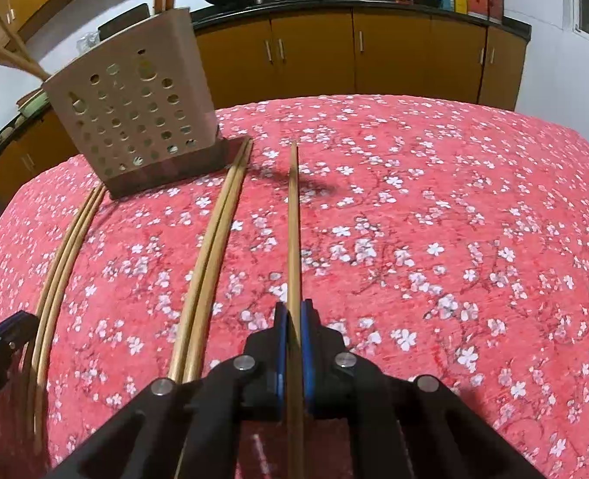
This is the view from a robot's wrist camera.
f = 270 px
Of the surface at (309, 78) and the surface at (477, 262), the more remote from the camera is the surface at (309, 78).
Of the surface at (271, 90) and the surface at (372, 250), nearest the camera position is the surface at (372, 250).
The image puts the surface at (314, 34) at a depth of 96.1 cm.
Looking at the surface at (198, 267) and the surface at (344, 37), what sits nearer the lens is the surface at (198, 267).
The straight-line distance between the surface at (372, 250) and the surface at (477, 262) is 6.9 cm.
